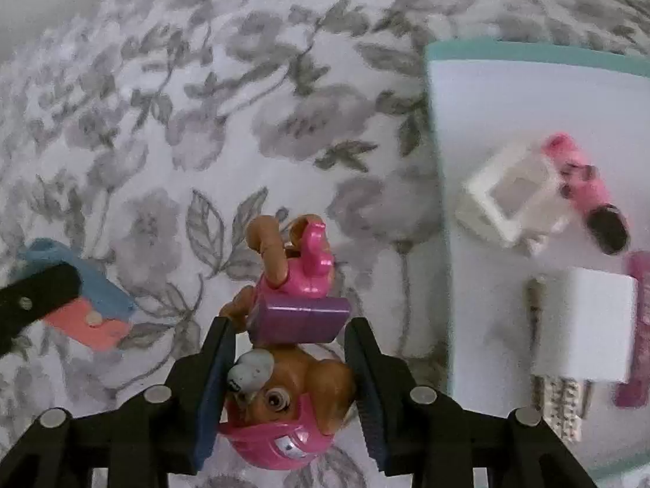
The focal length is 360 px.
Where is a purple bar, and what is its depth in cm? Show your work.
Position in the image: (277, 318)
Endpoints: (248, 317), (343, 324)
Size in pixels = √((343 − 248)² + (324 − 317)²) = 95 px
Real size ≈ 2.8 cm
Distance from the camera = focal length × real size ÷ size in pixels = 360 × 2.8 ÷ 95 = 10.6 cm
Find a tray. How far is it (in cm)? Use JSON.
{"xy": [566, 90], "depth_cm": 17.0}
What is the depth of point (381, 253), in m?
0.180
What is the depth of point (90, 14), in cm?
45.5
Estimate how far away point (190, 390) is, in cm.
7.9
